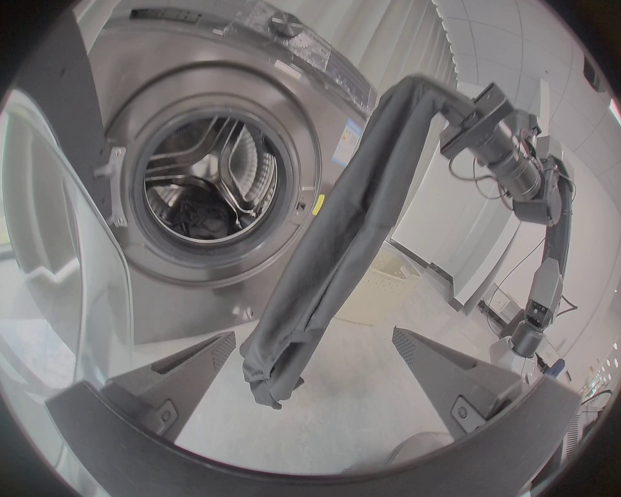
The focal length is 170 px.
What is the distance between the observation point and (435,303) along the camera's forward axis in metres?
1.286

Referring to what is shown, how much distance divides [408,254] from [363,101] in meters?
2.442

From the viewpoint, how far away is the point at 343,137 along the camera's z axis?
35.2 centimetres

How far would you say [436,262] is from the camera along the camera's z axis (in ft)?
6.973

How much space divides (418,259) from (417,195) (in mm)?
945

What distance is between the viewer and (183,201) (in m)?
0.459

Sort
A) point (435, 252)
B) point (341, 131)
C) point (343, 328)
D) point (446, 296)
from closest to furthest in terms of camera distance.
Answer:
1. point (341, 131)
2. point (343, 328)
3. point (446, 296)
4. point (435, 252)

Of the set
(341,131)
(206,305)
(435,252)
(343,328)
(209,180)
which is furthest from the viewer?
(435,252)

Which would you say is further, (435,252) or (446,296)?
(435,252)

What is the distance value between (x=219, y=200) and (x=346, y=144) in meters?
0.441

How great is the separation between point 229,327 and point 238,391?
209 millimetres

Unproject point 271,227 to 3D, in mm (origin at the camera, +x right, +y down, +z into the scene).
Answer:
(-92, -51, 399)

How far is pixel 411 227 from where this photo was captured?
2244 millimetres

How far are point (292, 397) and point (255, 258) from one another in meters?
0.431

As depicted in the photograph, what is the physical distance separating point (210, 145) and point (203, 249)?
12.71 inches

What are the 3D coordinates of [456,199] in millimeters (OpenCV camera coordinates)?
(1953, -656, 1749)

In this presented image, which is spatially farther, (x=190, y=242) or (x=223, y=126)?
(x=223, y=126)

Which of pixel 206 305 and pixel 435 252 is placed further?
pixel 435 252

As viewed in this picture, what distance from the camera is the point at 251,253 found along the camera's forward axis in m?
0.403

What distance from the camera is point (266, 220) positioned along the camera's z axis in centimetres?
42.3

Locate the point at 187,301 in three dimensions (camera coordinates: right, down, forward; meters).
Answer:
(-0.305, 0.130, 0.350)

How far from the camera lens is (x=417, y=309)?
1.085 meters

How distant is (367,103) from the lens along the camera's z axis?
317mm
